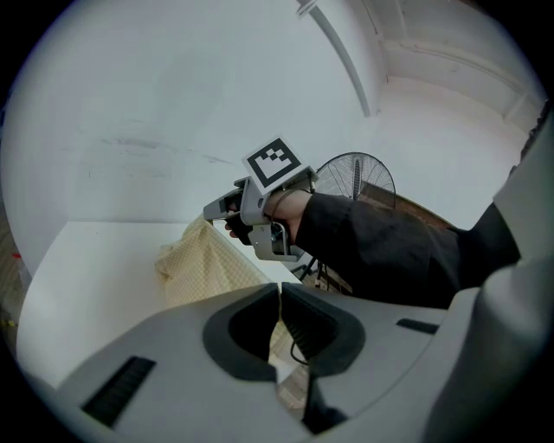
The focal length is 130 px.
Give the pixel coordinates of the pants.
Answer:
(280, 341)

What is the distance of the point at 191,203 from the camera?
0.477m

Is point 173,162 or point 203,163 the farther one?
point 203,163

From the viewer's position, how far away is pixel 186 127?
0.331 meters

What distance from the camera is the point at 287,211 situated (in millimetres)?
168

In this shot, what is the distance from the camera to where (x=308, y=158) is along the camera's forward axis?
0.800 metres

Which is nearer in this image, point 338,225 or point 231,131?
point 338,225

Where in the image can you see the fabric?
[208, 264]

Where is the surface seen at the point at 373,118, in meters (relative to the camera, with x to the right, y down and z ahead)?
(1.101, -1.189, 1.045)

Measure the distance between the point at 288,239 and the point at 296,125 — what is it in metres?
0.701

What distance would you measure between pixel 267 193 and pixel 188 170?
437 mm

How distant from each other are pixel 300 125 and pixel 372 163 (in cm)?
50.9

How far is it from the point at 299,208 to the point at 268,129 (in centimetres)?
55.5

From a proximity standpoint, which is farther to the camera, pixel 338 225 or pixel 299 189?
pixel 299 189

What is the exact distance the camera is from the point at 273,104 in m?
0.472

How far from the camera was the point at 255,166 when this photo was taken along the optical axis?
0.158 metres

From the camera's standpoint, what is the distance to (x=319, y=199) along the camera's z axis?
160mm

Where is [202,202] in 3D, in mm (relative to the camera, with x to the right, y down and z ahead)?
(-313, -86, 508)

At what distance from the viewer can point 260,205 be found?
0.154 metres
